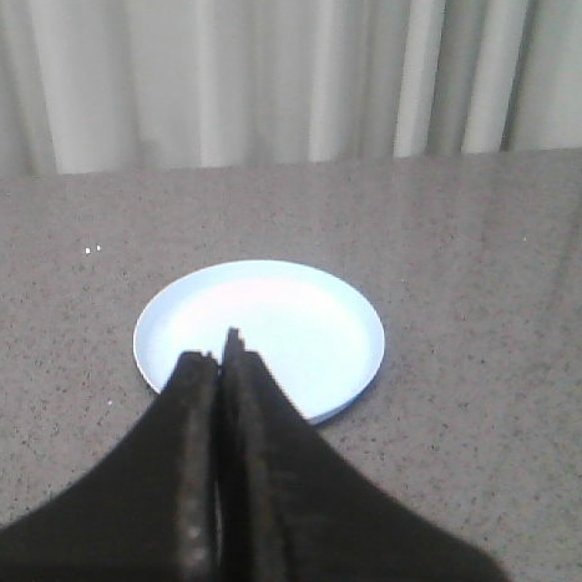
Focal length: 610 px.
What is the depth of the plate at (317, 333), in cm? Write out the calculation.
Actual size ~ 18.3 cm
Edge pixels: (144, 310), (380, 358)
Size in the image = sqrt((380 - 144)**2 + (358 - 310)**2) = 241 px
Distance from the camera = focal length * actual size / size in the image = 610 * 18.3 / 241 = 46.3 cm
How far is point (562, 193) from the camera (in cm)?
64.6
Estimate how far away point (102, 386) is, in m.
0.44
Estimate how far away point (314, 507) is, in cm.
6.8
